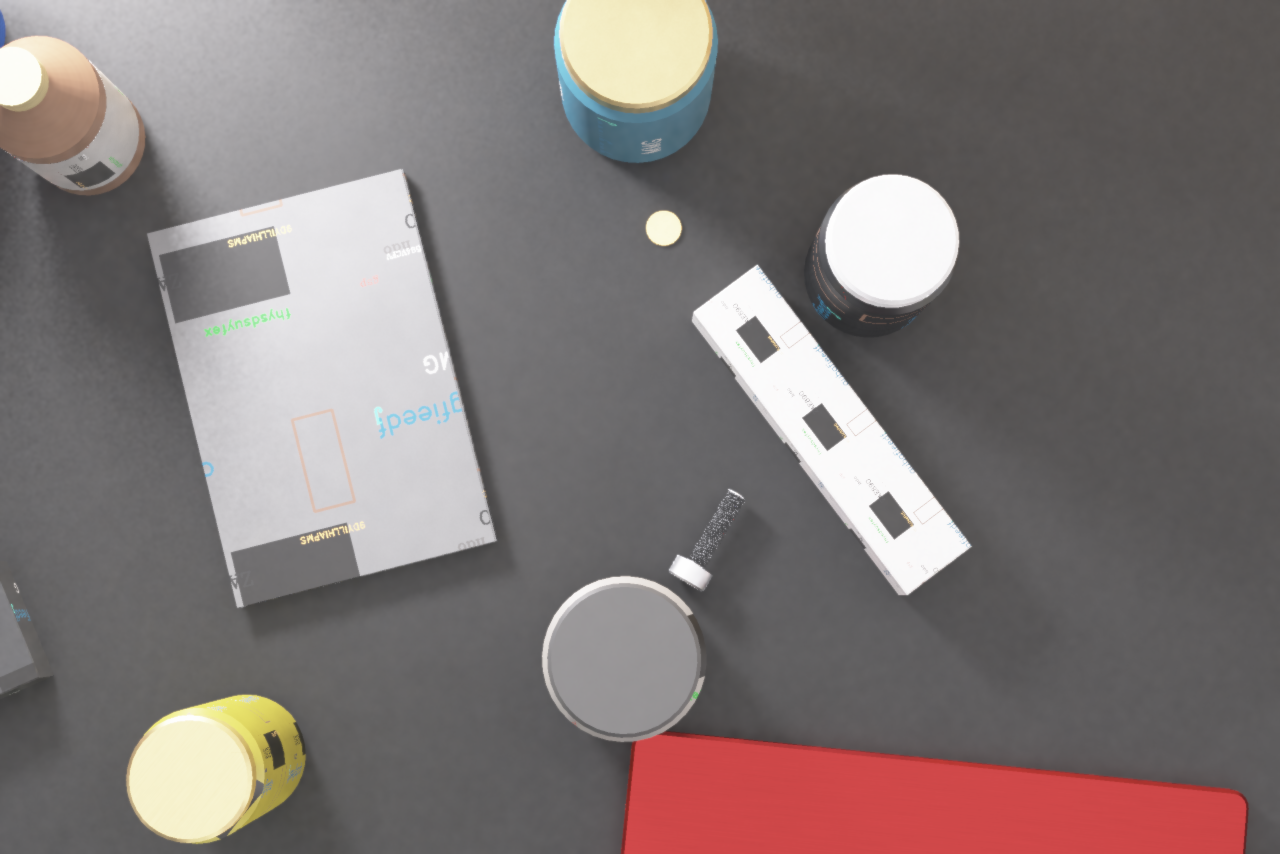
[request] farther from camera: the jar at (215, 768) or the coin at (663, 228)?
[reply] the coin
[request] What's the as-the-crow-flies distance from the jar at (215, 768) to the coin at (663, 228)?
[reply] approx. 39.5 cm
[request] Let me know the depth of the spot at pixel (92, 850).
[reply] approx. 112.1 cm
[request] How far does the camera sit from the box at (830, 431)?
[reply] approx. 110.3 cm
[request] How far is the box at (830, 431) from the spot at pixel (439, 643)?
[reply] approx. 25.0 cm
